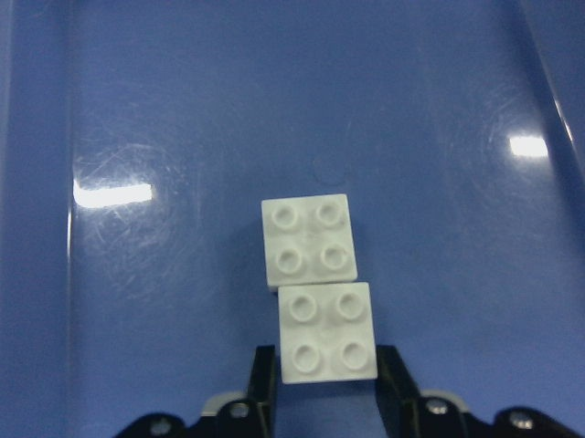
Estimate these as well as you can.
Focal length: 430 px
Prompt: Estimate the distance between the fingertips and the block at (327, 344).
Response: approximately 2.4 cm

